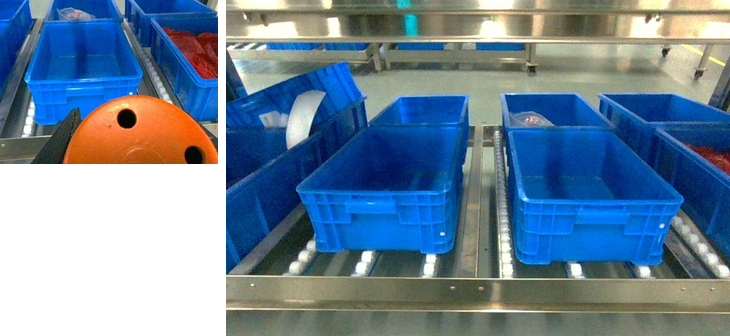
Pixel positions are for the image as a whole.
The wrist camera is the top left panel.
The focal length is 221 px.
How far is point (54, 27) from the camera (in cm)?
94.3
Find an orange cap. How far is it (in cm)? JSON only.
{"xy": [142, 148], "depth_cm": 6.4}
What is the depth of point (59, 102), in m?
0.62
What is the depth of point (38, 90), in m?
0.59
